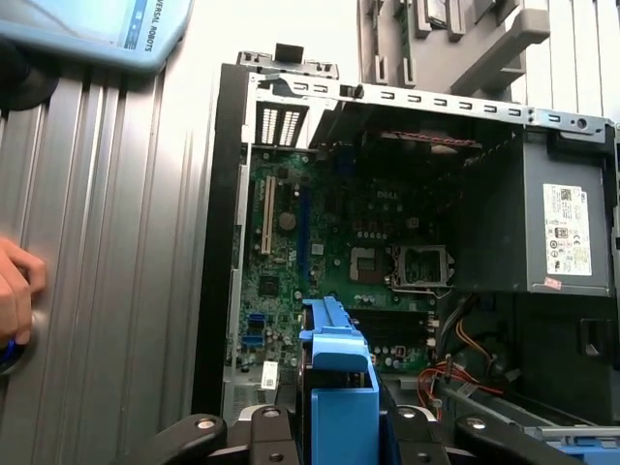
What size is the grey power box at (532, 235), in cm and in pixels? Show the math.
True span ≈ 13.8 cm
Opposite edges: (532, 132), (532, 292)
Apparent span = 292 - 132 = 160 px
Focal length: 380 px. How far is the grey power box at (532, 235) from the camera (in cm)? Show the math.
Depth = focal length · true span / apparent span = 380 · 13.8 / 160 = 32.8 cm
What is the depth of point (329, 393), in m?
0.118
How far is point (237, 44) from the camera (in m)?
0.470
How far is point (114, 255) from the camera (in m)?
0.419
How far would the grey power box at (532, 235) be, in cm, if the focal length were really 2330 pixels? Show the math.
Depth = focal length · true span / apparent span = 2330 · 13.8 / 160 = 201.0 cm
